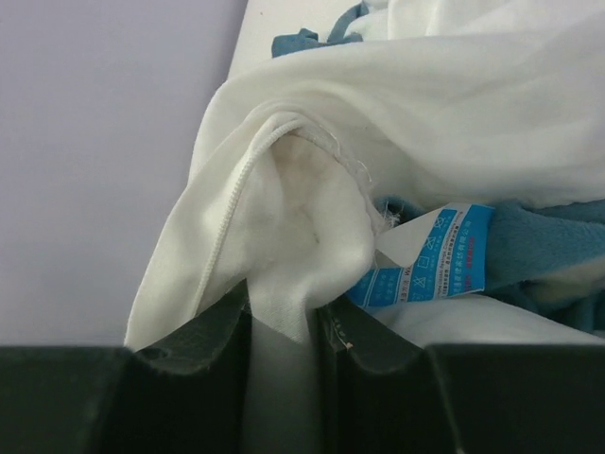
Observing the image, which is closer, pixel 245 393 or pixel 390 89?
pixel 245 393

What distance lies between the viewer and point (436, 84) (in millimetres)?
141

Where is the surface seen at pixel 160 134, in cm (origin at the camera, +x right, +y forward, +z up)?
(-22.0, 62.9, 14.3)

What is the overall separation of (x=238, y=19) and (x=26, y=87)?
1.016 ft

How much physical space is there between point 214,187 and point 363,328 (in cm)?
5.4

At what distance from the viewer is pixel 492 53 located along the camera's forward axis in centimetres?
14.0

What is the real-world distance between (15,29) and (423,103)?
1.868 ft

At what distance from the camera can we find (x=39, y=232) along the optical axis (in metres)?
0.597

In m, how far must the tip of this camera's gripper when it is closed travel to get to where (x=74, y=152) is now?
0.553

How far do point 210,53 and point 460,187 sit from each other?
1.845 ft

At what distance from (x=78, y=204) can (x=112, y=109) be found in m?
0.153

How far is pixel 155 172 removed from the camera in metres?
0.648

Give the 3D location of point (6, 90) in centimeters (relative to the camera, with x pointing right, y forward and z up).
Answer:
(-38.1, 51.4, 17.6)

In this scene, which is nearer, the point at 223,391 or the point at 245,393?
the point at 223,391

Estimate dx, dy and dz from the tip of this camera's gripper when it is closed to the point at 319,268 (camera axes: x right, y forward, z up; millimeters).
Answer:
(10, -42, 7)

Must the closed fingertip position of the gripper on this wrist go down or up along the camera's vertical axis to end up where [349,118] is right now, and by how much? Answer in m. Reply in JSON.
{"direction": "up", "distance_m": 0.056}

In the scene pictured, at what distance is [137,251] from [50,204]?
15.0 centimetres

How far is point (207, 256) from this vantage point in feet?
0.353

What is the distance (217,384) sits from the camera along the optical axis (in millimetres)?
65

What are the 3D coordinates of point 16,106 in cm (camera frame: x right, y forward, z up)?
(-37.6, 52.6, 15.9)

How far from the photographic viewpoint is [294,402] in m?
0.099

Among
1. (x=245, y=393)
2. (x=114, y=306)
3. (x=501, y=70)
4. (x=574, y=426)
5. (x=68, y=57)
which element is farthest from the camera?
(x=114, y=306)

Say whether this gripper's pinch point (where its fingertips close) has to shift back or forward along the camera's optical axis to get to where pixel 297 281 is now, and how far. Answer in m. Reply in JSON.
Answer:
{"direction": "back", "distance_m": 0.044}

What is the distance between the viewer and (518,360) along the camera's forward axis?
0.111 feet

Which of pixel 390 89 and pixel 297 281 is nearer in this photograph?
pixel 297 281

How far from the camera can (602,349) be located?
0.035 m

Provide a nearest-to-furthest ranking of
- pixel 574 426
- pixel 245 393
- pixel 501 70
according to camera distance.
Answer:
pixel 574 426
pixel 245 393
pixel 501 70
